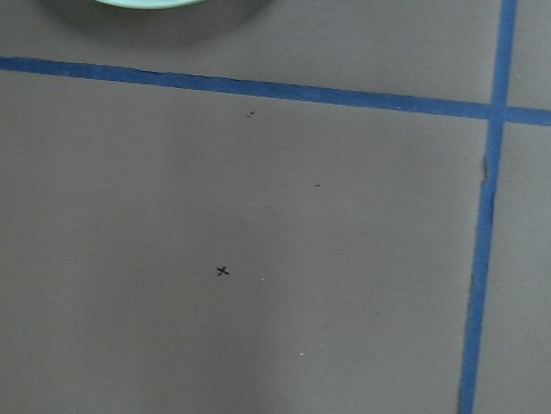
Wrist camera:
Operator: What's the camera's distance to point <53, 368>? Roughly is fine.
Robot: 35 centimeters
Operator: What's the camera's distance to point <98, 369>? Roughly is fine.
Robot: 35 centimeters
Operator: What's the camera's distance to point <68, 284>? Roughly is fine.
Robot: 35 centimeters
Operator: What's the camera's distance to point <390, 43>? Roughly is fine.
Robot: 35 centimeters
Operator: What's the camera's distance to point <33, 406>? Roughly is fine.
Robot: 35 centimeters
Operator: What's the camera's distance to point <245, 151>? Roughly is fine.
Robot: 35 centimeters
